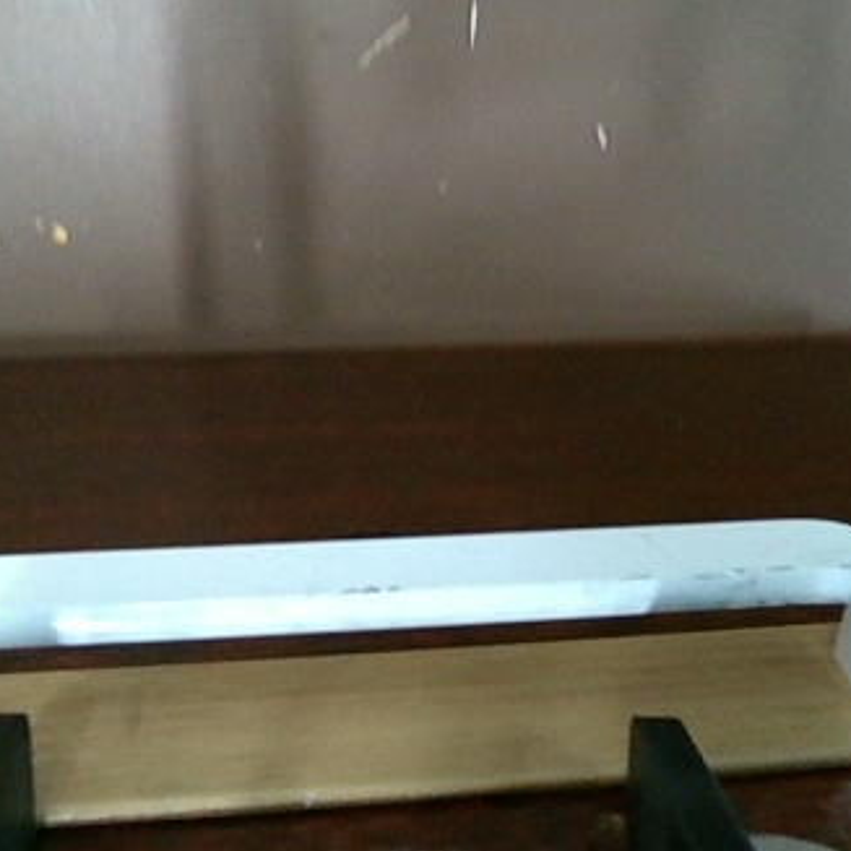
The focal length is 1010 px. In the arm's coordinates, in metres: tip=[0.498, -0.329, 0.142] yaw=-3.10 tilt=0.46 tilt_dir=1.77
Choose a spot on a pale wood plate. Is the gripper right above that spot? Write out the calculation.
Pale wood plate: pixel (339, 729)
Spot straight below the gripper: (335, 743)
Error right in the picture ≈ 0.001 m
Error up in the picture ≈ 0.001 m
Picture right, in the arm's axes = (cos(yaw), sin(yaw)) = (cos(-3.10), sin(-3.10)) = (-0.999, -0.042)
Picture up, in the arm's axes = (-sin(yaw), cos(yaw)) = (0.042, -0.999)
Move = error right · picture right + error up · picture up = 0.001 · (-0.999, -0.042) + 0.001 · (0.042, -0.999) = (-0.001, -0.001) m
New position = tip + move = (0.498, -0.329) + (-0.001, -0.001) = (0.497, -0.330) m
Length of the move = √((-0.001)² + (-0.001)²) = 0.001 m
Lined up (within 0.02 m)? 0.001 < 0.02, so yes
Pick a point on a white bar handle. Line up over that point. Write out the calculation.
White bar handle: pixel (394, 579)
Spot straight below the gripper: (335, 743)
Error right in the picture ≈ 0.011 m
Error up in the picture ≈ 0.032 m
Picture right, in the arm's axes = (cos(yaw), sin(yaw)) = (cos(-3.10), sin(-3.10)) = (-0.999, -0.042)
Picture up, in the arm's axes = (-sin(yaw), cos(yaw)) = (0.042, -0.999)
Move = error right · picture right + error up · picture up = 0.011 · (-0.999, -0.042) + 0.032 · (0.042, -0.999) = (-0.010, -0.032) m
New position = tip + move = (0.498, -0.329) + (-0.010, -0.032) = (0.488, -0.361) m
Length of the move = √((-0.010)² + (-0.032)²) = 0.034 m
Lined up before moving (within 0.02 m)? 0.034 ≥ 0.02, so no
